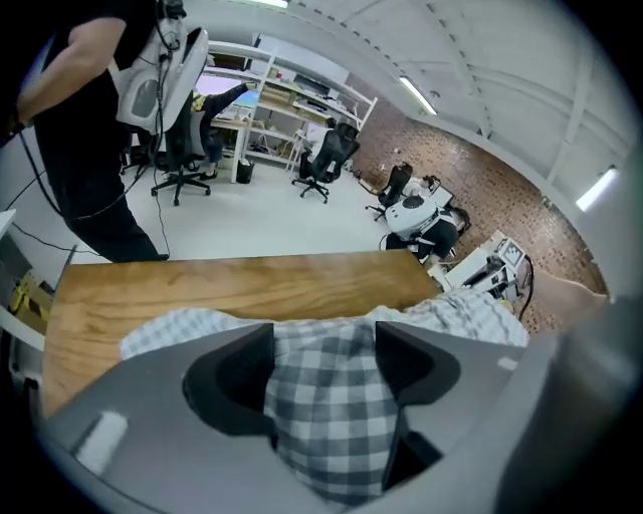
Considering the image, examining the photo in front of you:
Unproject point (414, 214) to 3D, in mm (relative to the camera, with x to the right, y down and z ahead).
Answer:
(663, -272, 981)

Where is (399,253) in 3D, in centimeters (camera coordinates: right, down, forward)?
(26.9, 0.6, 49.8)

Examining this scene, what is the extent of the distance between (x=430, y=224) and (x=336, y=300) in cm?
106.4

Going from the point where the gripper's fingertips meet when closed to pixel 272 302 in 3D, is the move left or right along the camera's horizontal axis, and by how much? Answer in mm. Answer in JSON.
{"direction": "left", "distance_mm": 83}

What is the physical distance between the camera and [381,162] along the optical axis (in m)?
3.811

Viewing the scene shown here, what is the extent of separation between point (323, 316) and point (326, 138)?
193.9cm

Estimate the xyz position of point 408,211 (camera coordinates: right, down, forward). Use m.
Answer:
(0.636, -0.302, 1.017)

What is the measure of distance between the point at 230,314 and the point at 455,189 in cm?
384.4

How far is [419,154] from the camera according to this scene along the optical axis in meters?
2.909

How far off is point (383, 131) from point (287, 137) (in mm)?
3355

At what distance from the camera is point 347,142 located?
5.242ft

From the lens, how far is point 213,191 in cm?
136.7

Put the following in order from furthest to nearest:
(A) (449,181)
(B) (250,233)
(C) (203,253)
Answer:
(A) (449,181) → (B) (250,233) → (C) (203,253)

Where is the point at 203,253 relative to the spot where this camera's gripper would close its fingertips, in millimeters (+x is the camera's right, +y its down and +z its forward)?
(-858, -41, 800)

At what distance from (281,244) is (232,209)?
0.630 m

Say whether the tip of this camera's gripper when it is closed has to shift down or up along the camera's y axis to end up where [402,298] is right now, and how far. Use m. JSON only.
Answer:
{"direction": "down", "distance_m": 0.066}

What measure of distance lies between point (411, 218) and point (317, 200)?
1.481 metres

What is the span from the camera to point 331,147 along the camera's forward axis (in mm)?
1611

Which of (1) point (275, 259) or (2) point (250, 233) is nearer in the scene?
(1) point (275, 259)

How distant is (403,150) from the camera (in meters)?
3.242

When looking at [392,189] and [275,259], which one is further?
[392,189]

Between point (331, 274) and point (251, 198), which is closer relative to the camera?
point (331, 274)

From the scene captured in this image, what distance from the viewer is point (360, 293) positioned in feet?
0.984

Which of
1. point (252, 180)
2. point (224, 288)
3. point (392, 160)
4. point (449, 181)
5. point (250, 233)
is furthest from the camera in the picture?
point (392, 160)

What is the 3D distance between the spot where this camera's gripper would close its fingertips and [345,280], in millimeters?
199

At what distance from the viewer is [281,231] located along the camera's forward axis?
1.410m

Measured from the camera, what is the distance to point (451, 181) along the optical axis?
7.916 feet
